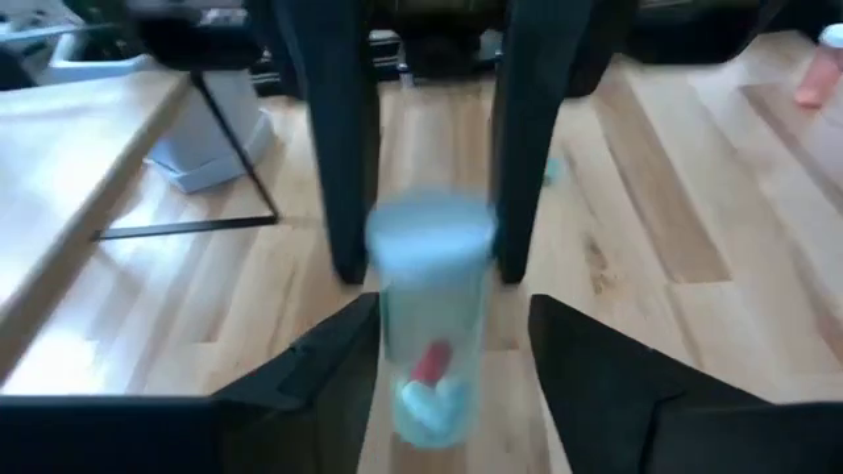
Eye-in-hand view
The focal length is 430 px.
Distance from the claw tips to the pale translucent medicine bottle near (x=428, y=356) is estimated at 0.015 m.
